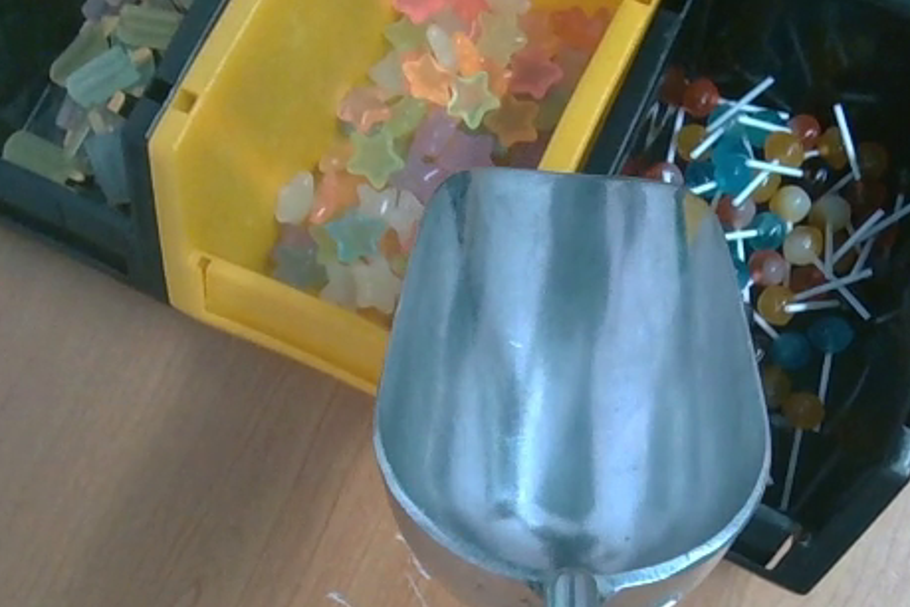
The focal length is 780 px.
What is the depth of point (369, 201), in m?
0.295
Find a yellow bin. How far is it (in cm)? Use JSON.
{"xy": [246, 121], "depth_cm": 25.6}
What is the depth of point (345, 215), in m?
0.293
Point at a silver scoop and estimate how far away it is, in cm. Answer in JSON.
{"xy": [571, 443], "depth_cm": 11.4}
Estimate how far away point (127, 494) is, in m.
0.295
